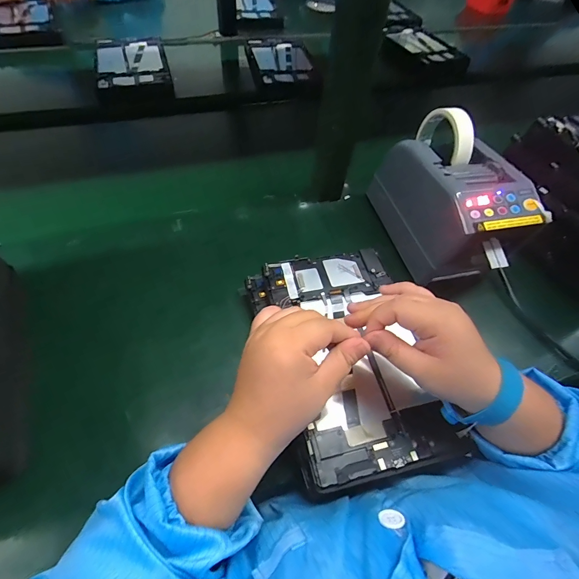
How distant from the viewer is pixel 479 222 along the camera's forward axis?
360 millimetres

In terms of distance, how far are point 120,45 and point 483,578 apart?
1.098 metres

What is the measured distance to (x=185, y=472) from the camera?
0.229 m

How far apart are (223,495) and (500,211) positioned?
38.7cm

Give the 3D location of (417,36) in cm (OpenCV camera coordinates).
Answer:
(46.7, -92.7, 123.0)

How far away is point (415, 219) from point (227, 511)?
1.269ft

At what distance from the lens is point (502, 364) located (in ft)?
0.890

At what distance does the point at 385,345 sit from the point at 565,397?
0.180 m

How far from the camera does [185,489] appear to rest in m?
0.225

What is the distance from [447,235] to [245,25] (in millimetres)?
981

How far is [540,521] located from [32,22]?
133.8cm

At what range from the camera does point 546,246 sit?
0.511m

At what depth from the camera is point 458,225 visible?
1.224ft

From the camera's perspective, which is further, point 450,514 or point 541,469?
point 541,469

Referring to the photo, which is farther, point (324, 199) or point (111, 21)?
point (111, 21)

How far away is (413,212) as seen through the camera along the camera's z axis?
0.446 metres

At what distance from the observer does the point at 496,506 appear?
0.241 meters

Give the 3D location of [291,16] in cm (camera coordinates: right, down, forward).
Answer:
(0.9, -118.2, 145.8)

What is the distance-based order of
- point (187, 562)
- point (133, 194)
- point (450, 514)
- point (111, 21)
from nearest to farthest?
point (187, 562)
point (450, 514)
point (133, 194)
point (111, 21)

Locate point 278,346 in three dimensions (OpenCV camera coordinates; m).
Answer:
(-0.007, 0.038, 0.223)

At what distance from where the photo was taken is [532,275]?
0.618 meters

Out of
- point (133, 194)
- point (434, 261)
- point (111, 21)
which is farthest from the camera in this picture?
point (111, 21)

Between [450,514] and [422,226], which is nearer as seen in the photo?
[450,514]
